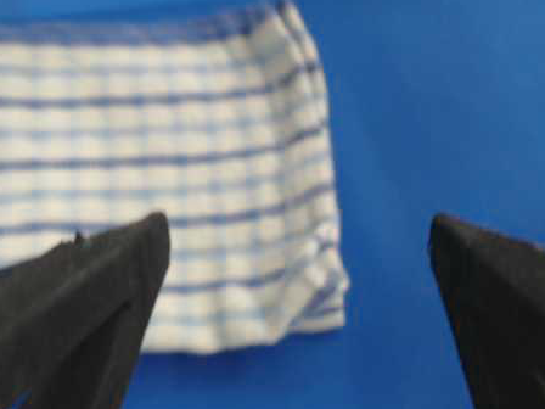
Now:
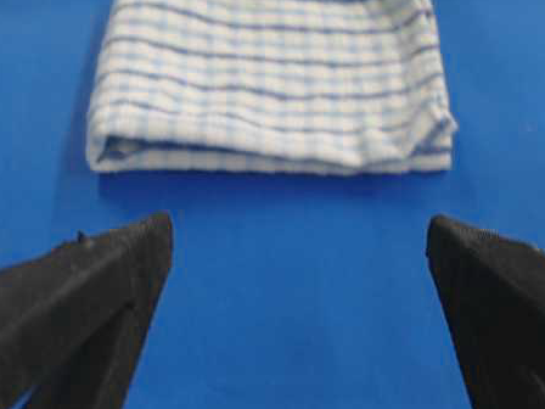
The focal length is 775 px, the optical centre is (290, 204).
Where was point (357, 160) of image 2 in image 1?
[210, 344]
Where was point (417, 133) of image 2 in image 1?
[293, 306]
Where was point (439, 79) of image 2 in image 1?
[327, 197]
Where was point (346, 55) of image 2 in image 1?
[200, 141]
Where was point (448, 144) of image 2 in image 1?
[338, 303]
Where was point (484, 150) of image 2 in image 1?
[391, 286]
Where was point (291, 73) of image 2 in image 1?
[121, 185]
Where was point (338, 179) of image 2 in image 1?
[191, 360]
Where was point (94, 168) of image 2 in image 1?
out of view
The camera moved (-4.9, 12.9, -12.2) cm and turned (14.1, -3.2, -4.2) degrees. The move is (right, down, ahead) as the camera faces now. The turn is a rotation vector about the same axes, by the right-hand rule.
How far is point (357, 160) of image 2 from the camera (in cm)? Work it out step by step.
Match in image 1: (210, 344)
Lens distortion: small
Corrected for the turn = (210, 344) rotated by (-14.1, 3.2, 4.2) degrees = (231, 548)
Disparity in y = 548 - 160 = 388 px
Pixels from centre = 548 - 204 = 344 px
Depth = (focal length * move down - pixels from centre * move ahead) / disparity = (775 * 12.9 - 344 * (-12.2)) / 388 = (9997.5 - (-4196.8)) / 388 = 14194.3 / 388 = 36.6 cm
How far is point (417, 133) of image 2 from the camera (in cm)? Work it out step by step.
Match in image 1: (293, 306)
Lens distortion: small
Corrected for the turn = (293, 306) rotated by (-14.1, 3.2, 4.2) degrees = (323, 513)
Disparity in y = 513 - 133 = 380 px
Pixels from centre = 513 - 204 = 309 px
Depth = (focal length * move down - pixels from centre * move ahead) / disparity = (775 * 12.9 - 309 * (-12.2)) / 380 = (9997.5 - (-3769.8)) / 380 = 13767.3 / 380 = 36.2 cm
